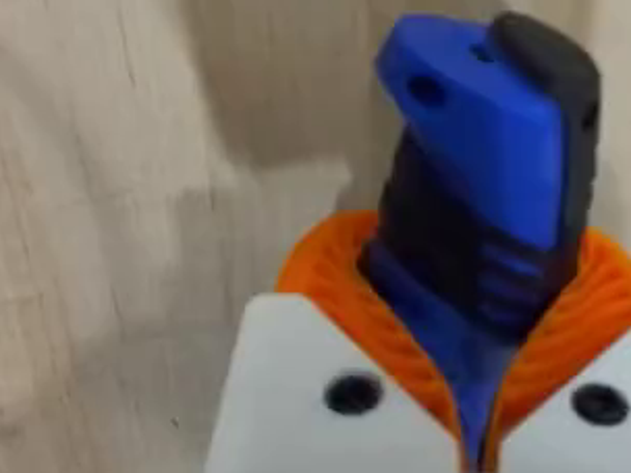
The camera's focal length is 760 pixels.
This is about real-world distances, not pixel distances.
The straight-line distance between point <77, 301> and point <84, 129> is 59 mm.
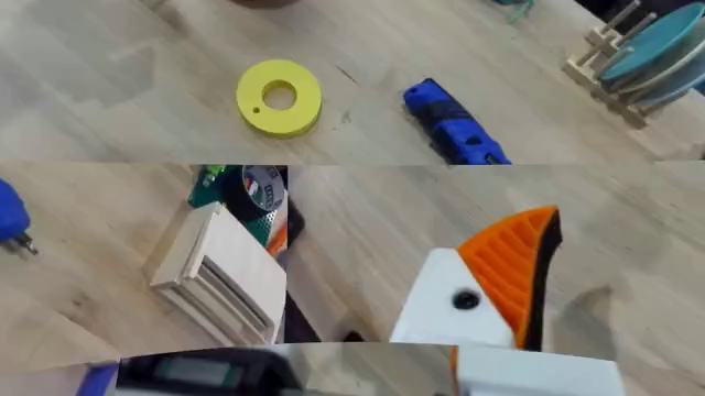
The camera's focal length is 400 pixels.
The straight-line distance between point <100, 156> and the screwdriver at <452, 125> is 359 mm.
